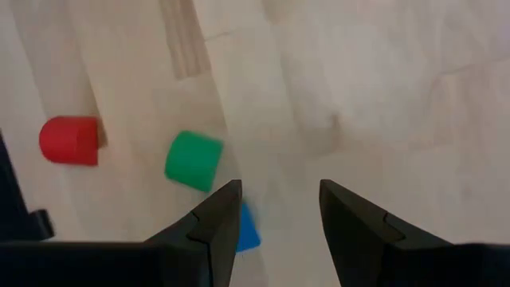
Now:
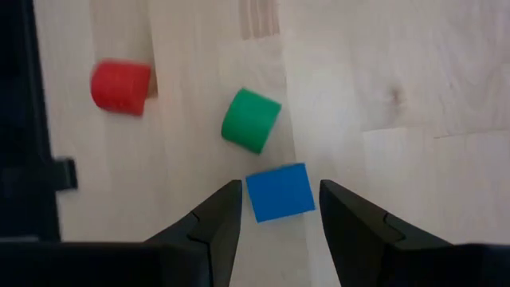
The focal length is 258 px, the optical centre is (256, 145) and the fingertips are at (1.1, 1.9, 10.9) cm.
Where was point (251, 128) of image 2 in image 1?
[197, 169]
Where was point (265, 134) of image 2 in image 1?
[211, 173]
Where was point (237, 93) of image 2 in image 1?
[179, 134]
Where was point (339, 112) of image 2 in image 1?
[280, 142]
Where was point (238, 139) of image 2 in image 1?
[186, 179]
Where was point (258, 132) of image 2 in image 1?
[204, 172]
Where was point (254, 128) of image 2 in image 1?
[200, 168]
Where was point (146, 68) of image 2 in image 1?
[92, 120]
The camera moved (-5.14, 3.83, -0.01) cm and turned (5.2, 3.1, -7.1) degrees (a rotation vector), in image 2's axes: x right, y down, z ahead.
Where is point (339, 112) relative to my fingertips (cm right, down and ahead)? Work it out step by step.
In image 1: (280, 142)
Lens distortion: small
With the camera's turn undone = (280, 142) rotated by (-5.2, -3.1, 7.1) degrees = (265, 168)
Shift in x = 265 - 339 = -74 px
Pixels from centre = 265 - 256 = 9 px
Depth = (focal length · move right - pixels from centre · move ahead) / shift = (258 · (-5.14) - 9 · (-0.01)) / (-74) = (-1326.12 - (-0.09)) / (-74) = -1326.03 / (-74) = 17.9 cm
Right of the camera = (x - centre x) · depth / focal length = (339 - 256) · 17.9 / 258 = 5.8 cm
Down from the camera = (y - centre y) · depth / focal length = (112 - 145) · 17.9 / 258 = -2.3 cm
Offset = (right, down, depth) - fingertips = (5.8, -2.3, 17.9) - (1.1, 1.9, 10.9) = (4.7, -4.2, 7.0) cm
If I closed now, would that point be between the fingertips? no
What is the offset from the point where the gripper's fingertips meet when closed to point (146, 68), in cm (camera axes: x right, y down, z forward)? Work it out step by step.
In image 1: (92, 120)
Lens distortion: small
With the camera's turn undone = (92, 120) rotated by (-5.2, -3.1, 7.1) degrees = (76, 121)
Shift in x = 76 - 146 = -70 px
Pixels from centre = 76 - 256 = -180 px
Depth = (focal length · move right - pixels from centre · move ahead) / shift = (258 · (-5.14) - (-180) · (-0.01)) / (-70) = (-1326.12 - 1.8) / (-70) = -1327.92 / (-70) = 19.0 cm
Right of the camera = (x - centre x) · depth / focal length = (146 - 256) · 19.0 / 258 = -8.1 cm
Down from the camera = (y - centre y) · depth / focal length = (68 - 145) · 19.0 / 258 = -5.7 cm
Offset = (right, down, depth) - fingertips = (-8.1, -5.7, 19.0) - (1.1, 1.9, 10.9) = (-9.2, -7.6, 8.1) cm
If I closed now, would that point be between the fingertips? no
